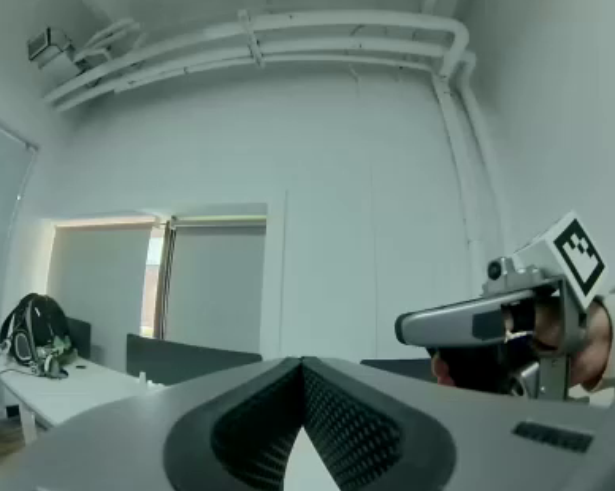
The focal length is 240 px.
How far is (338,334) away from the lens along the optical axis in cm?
109.3

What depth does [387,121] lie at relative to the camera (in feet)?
4.491

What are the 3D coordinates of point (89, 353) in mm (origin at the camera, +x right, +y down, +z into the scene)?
(-1329, 673, 1073)

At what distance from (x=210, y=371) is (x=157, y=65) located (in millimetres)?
1996

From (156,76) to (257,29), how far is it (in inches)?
33.28

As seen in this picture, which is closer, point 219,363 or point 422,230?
point 219,363

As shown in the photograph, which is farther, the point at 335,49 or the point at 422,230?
the point at 335,49

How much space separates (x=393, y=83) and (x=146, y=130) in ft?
6.115

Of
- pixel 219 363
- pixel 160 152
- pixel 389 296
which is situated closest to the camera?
pixel 219 363

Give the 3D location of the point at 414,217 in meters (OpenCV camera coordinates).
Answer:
(0.569, -0.147, 1.211)

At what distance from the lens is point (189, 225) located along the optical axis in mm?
1467

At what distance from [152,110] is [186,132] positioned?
0.515 m

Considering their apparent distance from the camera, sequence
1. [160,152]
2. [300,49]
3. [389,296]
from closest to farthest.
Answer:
[389,296] → [300,49] → [160,152]

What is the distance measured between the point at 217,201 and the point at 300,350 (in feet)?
3.016

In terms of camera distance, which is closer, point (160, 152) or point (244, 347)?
point (244, 347)

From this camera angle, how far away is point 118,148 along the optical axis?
1.502 metres

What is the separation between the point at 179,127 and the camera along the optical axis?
148.1 centimetres

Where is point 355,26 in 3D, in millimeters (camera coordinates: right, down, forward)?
(335, -1468, 1251)

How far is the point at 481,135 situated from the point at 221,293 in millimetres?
1867

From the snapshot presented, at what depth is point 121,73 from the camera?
4.408 ft

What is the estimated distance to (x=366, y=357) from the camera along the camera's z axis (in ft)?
3.474

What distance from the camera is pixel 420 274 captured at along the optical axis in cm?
113.9

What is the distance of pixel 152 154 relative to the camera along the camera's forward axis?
1.442 meters
